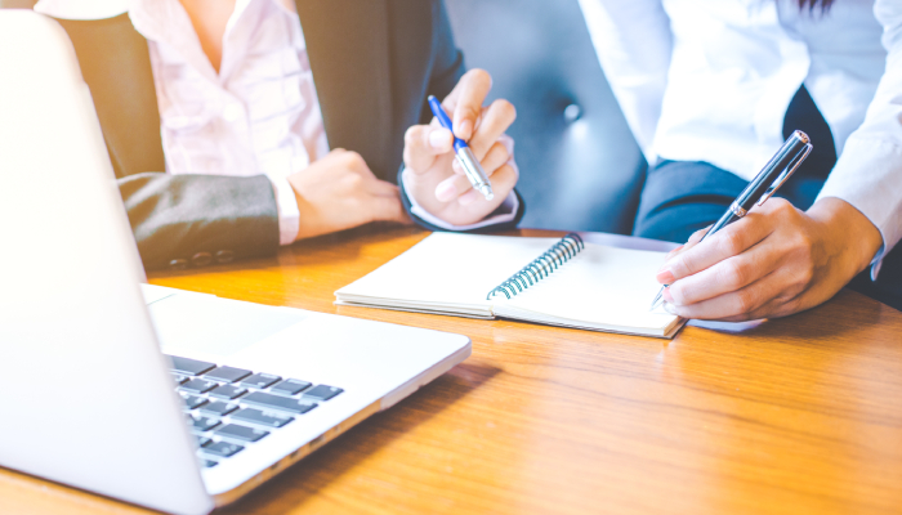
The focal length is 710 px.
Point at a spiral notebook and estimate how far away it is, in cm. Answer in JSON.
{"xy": [521, 282], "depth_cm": 53.6}
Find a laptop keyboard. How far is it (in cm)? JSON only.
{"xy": [240, 404], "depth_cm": 35.5}
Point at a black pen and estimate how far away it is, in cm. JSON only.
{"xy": [760, 187], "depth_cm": 46.9}
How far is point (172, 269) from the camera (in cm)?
67.9
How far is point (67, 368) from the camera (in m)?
0.292
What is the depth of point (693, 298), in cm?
47.2
